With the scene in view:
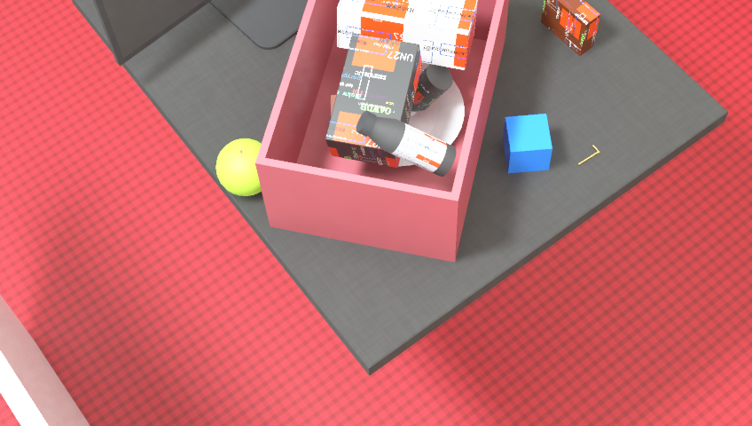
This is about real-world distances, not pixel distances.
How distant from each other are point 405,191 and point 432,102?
0.242 m

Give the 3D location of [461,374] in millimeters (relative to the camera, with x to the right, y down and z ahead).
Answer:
(179, 338, 2520)

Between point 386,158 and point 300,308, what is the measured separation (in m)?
1.078

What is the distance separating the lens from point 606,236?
8.736 ft

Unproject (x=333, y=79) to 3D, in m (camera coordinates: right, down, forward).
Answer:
(-0.062, -0.197, 1.778)

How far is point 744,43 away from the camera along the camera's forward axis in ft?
9.504

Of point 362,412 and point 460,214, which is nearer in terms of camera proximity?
point 460,214

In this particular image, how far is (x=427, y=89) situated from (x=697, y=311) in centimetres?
115.7

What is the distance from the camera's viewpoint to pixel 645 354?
2.527m

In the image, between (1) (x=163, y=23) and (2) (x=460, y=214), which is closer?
(2) (x=460, y=214)

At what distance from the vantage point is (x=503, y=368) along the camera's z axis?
2523 millimetres

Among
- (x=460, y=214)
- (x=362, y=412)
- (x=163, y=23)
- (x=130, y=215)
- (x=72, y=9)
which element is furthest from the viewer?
(x=72, y=9)

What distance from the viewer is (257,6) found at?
72.39 inches

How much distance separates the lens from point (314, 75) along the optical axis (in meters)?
1.720

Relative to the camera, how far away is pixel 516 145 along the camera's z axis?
1.649 meters

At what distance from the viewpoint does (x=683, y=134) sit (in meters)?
1.716

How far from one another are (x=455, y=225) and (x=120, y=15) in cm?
53.7
